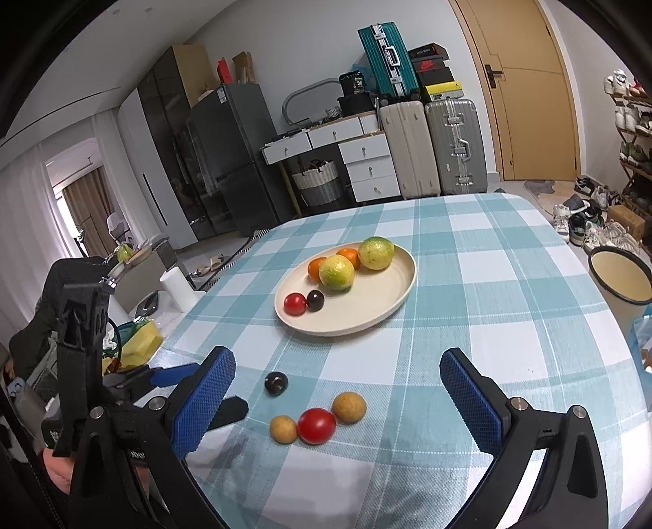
[request] Please determine how far apart the red tomato at x=316, y=425 and the cream plate at x=377, y=294 are.
[reply] 19.2 cm
[request] What is the depth value of the cream plate?
[reply] 32.7 cm
[request] What gripper opening do I need for the green-yellow fruit at x=336, y=270?
[reply] 5.0 cm
